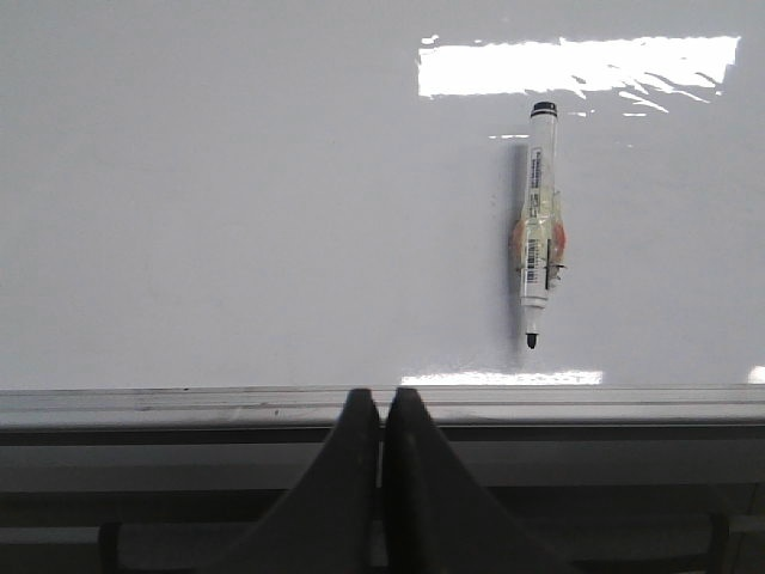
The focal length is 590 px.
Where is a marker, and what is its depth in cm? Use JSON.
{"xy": [538, 236], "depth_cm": 31.6}
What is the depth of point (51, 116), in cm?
35.9
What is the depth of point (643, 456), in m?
0.33
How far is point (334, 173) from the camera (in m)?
0.35
